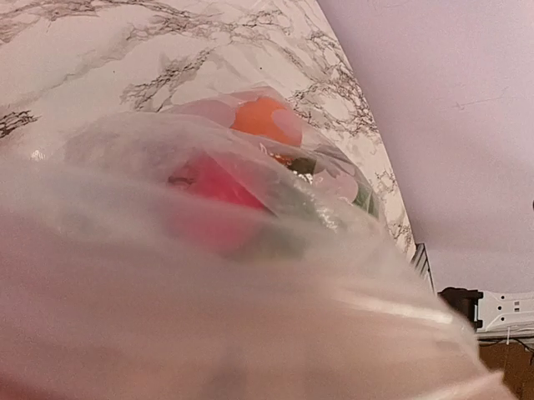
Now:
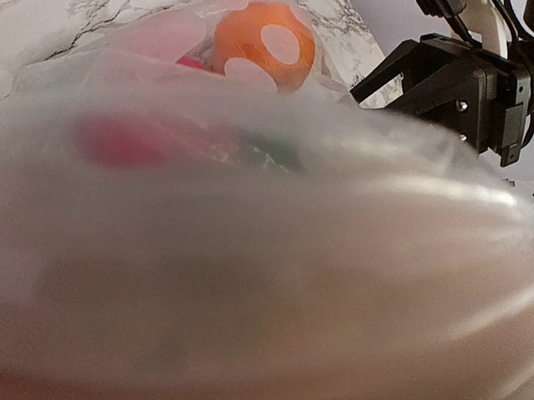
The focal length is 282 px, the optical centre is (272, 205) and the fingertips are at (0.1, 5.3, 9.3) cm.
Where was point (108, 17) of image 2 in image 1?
[153, 109]
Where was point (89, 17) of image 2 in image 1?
[137, 108]
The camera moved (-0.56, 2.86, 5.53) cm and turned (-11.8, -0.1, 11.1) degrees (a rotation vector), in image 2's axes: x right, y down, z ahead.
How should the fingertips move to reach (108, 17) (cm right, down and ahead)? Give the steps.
Match in image 1: (153, 109)
Lens distortion: too large to triangulate
Estimated depth ≈ 14.3 cm
Right of the camera ≈ -11.4 cm
Down from the camera ≈ -13.2 cm
From the fingertips = (right, down, depth) − fingertips = (-11.4, -13.2, 14.3) − (0.1, 5.3, 9.3) = (-11.5, -18.5, 5.0) cm
Between the fingers? no
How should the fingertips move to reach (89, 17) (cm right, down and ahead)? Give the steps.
Match in image 1: (137, 108)
Lens distortion: too large to triangulate
Estimated depth ≈ 13.4 cm
Right of the camera ≈ -12.4 cm
Down from the camera ≈ -12.8 cm
From the fingertips = (right, down, depth) − fingertips = (-12.4, -12.8, 13.4) − (0.1, 5.3, 9.3) = (-12.5, -18.1, 4.1) cm
Between the fingers? no
